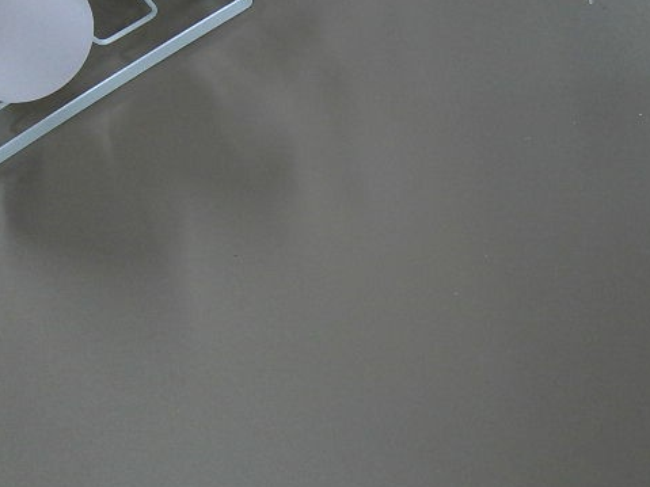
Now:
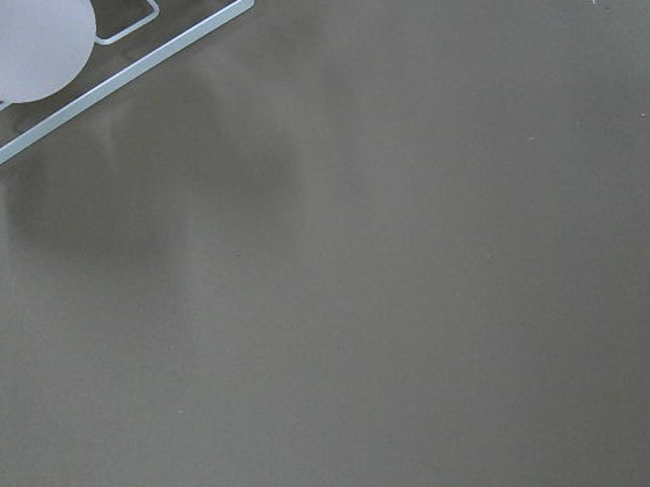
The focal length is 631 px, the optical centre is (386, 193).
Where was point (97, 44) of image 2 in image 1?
[94, 44]
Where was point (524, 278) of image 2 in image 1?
[521, 278]
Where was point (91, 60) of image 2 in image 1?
[89, 60]
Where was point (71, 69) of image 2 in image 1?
[69, 70]
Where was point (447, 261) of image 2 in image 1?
[444, 260]
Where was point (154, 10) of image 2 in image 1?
[151, 10]
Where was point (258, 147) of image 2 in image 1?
[256, 147]
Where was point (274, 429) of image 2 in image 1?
[272, 428]
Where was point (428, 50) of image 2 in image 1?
[425, 51]
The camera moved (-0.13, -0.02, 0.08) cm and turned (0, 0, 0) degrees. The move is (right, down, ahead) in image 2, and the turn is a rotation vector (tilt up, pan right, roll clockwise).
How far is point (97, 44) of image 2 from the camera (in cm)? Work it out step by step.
Same point in image 1: (94, 44)
Lens distortion: small
Corrected for the turn = (94, 44) rotated by (0, 0, 0) degrees = (94, 44)
Disparity in x = 94 − 97 = -3 px, too small to triangulate
Depth by eye ≈ 42.1 cm
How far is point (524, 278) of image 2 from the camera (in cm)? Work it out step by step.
Same point in image 1: (521, 278)
Lens distortion: small
Corrected for the turn = (521, 278) rotated by (0, 0, 0) degrees = (521, 278)
Disparity in x = 521 − 524 = -3 px, too small to triangulate
Depth by eye ≈ 39.2 cm
